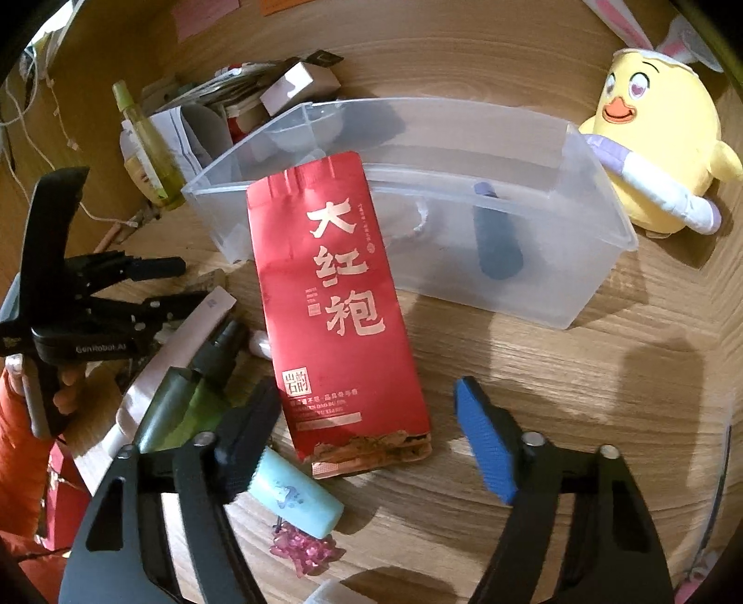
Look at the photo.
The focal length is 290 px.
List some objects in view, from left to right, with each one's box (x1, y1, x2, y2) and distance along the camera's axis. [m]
1. green bottle: [113, 80, 186, 210], 0.287 m
2. green bottle: [134, 319, 248, 453], 0.113 m
3. clear plastic bin: [183, 98, 638, 328], 0.094 m
4. red tea packet: [248, 152, 430, 477], 0.104 m
5. light blue tube: [248, 447, 344, 538], 0.100 m
6. small white box: [261, 62, 340, 117], 0.238 m

